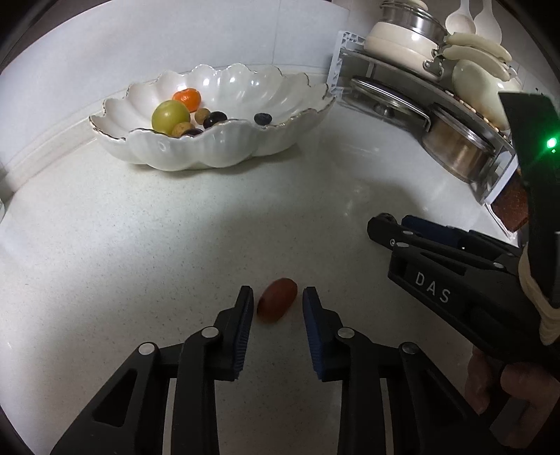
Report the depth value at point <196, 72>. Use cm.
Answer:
From the viewpoint of this photo, point <196, 72> is 26.2 cm away.
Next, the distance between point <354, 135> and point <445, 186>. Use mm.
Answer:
Between point <354, 135> and point <445, 186>, the distance is 167 mm.
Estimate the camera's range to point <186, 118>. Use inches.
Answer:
Measured from the camera, point <186, 118> is 8.0 in away.
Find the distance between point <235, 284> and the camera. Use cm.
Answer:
The camera is separated from point <235, 284> by 13.4 cm.
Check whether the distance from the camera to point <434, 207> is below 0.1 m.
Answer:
No
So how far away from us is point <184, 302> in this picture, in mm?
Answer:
Looking through the camera, point <184, 302> is about 122 mm away.
